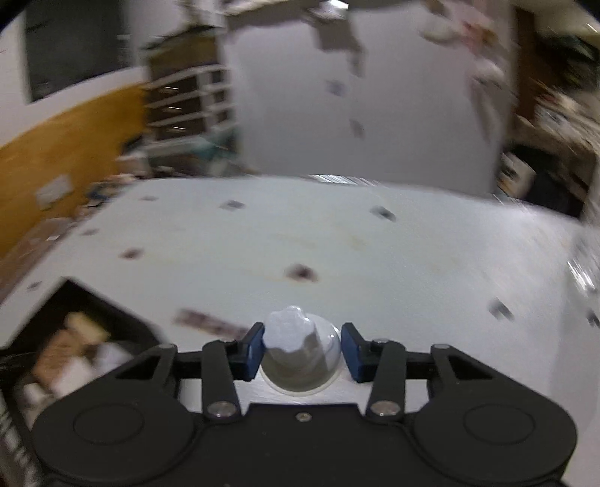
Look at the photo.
- How do the spot at pixel x=355, y=30 and the spot at pixel x=513, y=355 compare, which is closer to the camera? Reply in plain English.
- That's the spot at pixel x=513, y=355.
- Please determine how far apart the spot at pixel x=360, y=283 and the spot at pixel x=125, y=412 are. Answer in mm. Reply in plain English.
- About 277 mm, straight-line.
- Depth to the spot at pixel x=360, y=283, please. Answer in mm. Reply in plain English.
- Approximately 304 mm.
- For this image, determine the depth of the spot at pixel x=125, y=412. Answer in mm. Reply in plain English.
- 46 mm from the camera.
